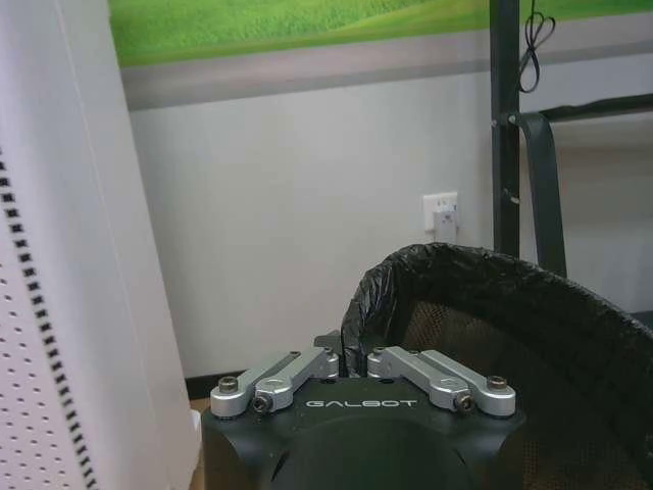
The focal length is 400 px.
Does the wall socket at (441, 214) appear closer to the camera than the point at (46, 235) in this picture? No
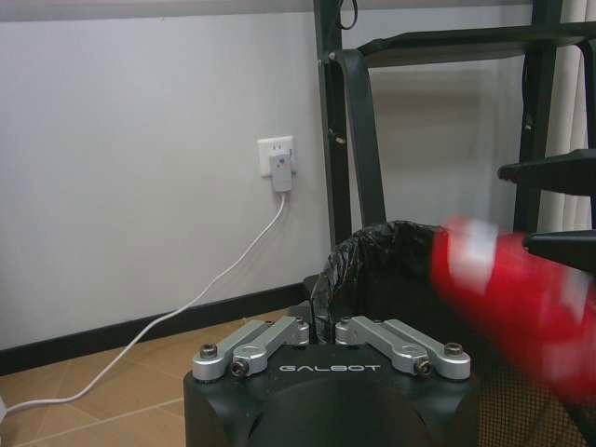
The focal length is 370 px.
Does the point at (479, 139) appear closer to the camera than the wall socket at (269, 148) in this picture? No
